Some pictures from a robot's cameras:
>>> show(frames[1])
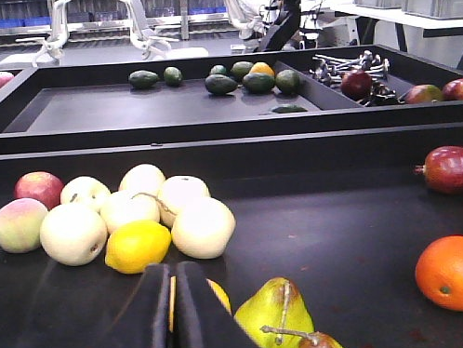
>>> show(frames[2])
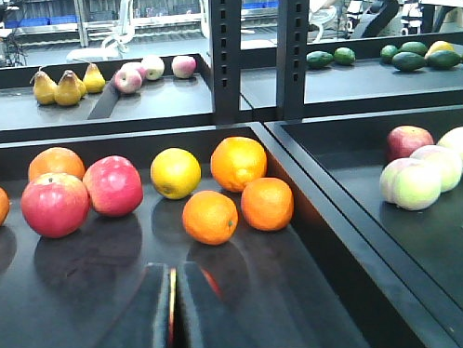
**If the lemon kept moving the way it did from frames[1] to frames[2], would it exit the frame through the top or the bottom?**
The top.

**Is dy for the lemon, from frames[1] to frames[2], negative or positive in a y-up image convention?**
Positive.

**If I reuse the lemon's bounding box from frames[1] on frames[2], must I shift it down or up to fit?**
Up.

